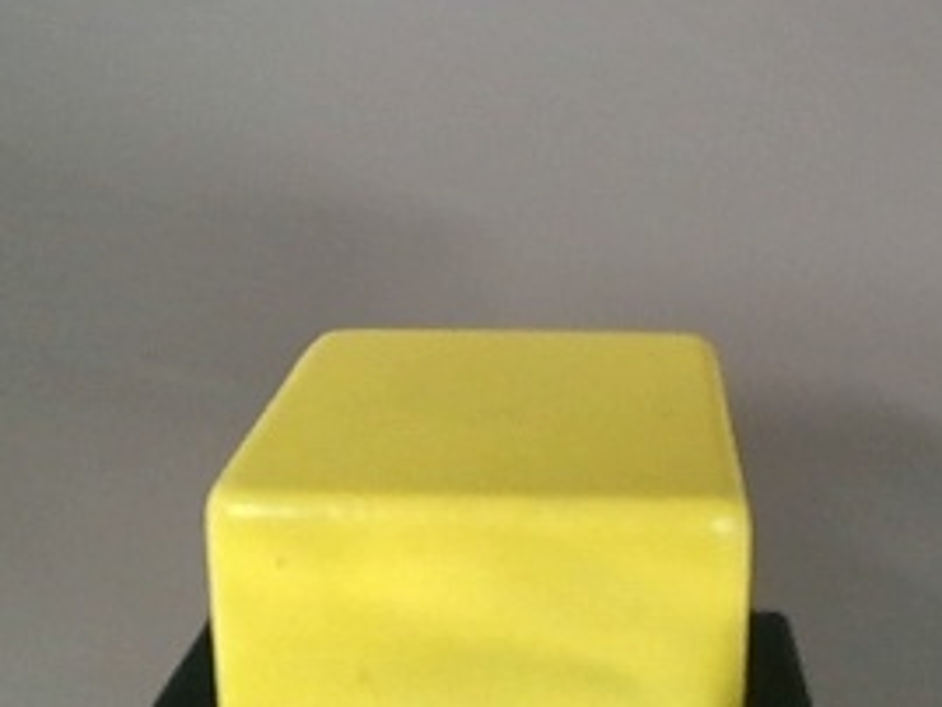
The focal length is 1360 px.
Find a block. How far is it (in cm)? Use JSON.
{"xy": [485, 649], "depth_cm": 12.0}
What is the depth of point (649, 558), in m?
0.12
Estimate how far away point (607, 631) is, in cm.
11.9
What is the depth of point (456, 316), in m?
0.25
